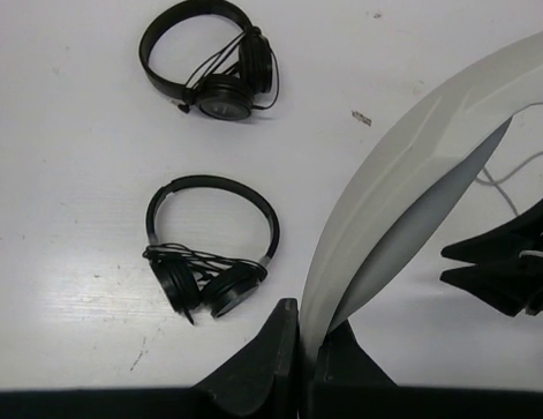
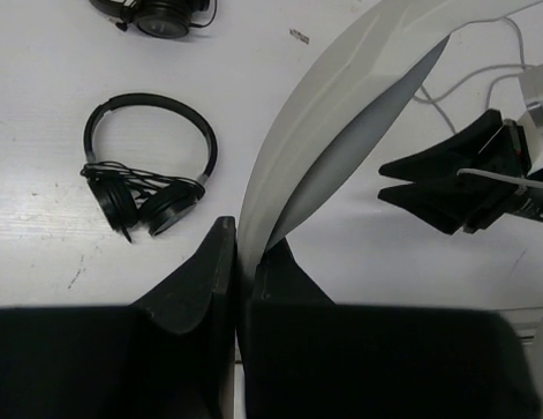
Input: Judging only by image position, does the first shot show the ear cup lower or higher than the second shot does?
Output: Lower.
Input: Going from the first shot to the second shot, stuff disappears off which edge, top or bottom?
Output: Top.
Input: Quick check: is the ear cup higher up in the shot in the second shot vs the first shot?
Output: Yes.
